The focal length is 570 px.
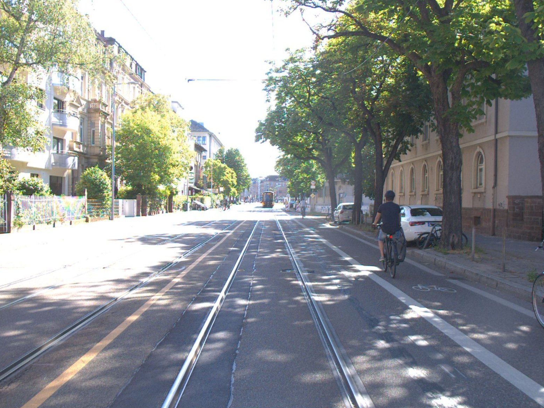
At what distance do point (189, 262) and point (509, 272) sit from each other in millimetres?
7415

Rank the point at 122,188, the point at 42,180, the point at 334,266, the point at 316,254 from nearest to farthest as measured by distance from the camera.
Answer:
the point at 334,266
the point at 316,254
the point at 42,180
the point at 122,188

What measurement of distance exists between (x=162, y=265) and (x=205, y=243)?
672cm

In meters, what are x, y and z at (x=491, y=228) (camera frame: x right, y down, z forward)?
(9.48, 1.02, 24.77)

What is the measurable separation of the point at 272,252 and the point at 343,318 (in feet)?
31.8

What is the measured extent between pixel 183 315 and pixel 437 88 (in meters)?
12.1

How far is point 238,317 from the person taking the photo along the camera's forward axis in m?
7.62

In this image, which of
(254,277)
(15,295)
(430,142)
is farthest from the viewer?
(430,142)

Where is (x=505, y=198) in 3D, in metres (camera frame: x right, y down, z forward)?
(9.61, -0.24, 23.66)

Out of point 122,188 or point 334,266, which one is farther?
point 122,188

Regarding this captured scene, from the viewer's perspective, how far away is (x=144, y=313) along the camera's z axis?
25.4 feet

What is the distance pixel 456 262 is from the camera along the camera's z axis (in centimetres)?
1424

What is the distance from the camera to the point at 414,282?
1147cm

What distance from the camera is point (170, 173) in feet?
166

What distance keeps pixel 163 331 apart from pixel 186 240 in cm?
1524

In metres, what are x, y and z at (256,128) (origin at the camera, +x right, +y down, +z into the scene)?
(-1.38, -6.28, 49.40)

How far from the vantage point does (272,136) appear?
154 feet

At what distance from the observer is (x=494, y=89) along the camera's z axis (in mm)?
17353

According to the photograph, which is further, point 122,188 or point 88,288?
point 122,188

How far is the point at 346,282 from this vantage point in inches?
437

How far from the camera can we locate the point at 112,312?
800 centimetres

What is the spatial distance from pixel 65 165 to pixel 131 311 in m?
36.9

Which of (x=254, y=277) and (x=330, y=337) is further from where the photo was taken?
(x=254, y=277)
